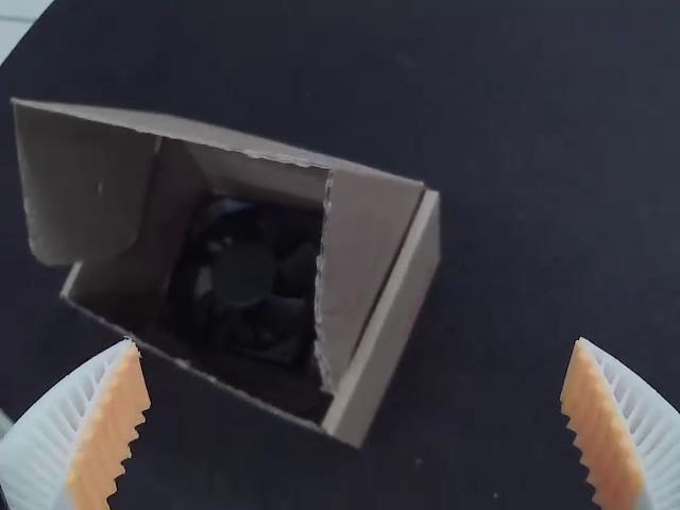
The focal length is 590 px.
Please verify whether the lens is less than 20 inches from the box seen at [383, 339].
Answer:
Yes
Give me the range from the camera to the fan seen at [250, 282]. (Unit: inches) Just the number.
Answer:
13.9
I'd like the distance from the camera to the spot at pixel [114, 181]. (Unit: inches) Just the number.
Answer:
11.9
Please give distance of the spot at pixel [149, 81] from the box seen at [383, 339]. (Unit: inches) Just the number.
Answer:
13.5
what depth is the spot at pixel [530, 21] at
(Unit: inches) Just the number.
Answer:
17.0
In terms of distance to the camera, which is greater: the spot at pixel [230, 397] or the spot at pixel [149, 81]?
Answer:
spot at pixel [149, 81]
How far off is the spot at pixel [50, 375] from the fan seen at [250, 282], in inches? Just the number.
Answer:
7.1
